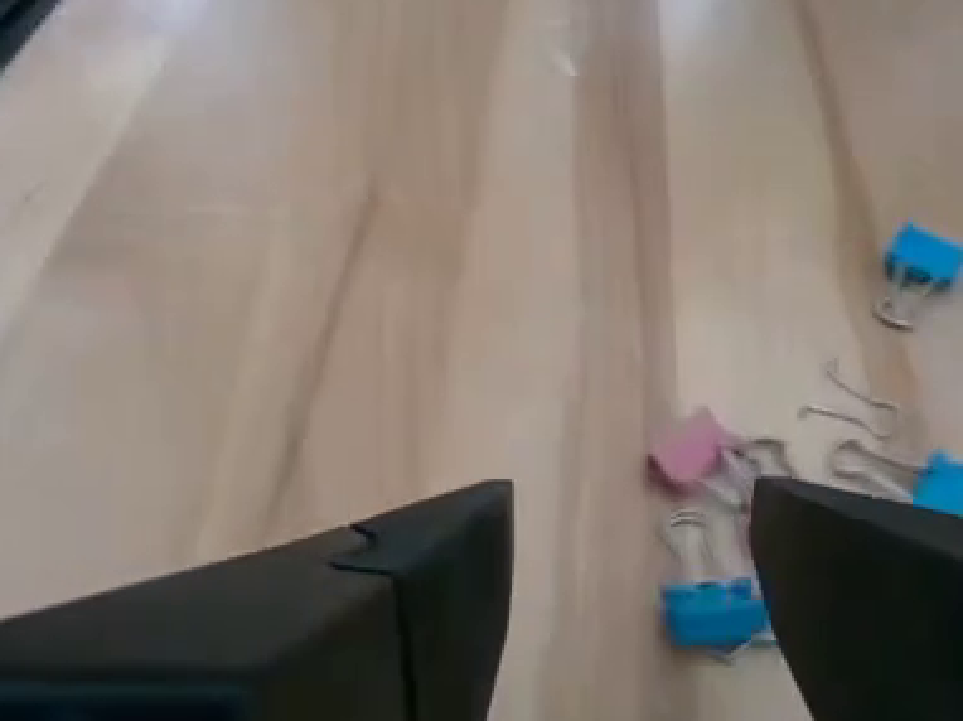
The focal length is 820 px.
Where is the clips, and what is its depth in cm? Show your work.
Pixel: (714, 608)
Edge pixels: (692, 511), (724, 659)
Apparent size = sqrt((724 - 692)**2 + (659 - 511)**2) = 151 px
Real size ~ 2.6 cm
Distance from the camera = focal length * real size / apparent size = 820 * 2.6 / 151 = 14.1 cm
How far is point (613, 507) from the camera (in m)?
0.149
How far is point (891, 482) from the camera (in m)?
0.152
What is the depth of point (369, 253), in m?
0.186
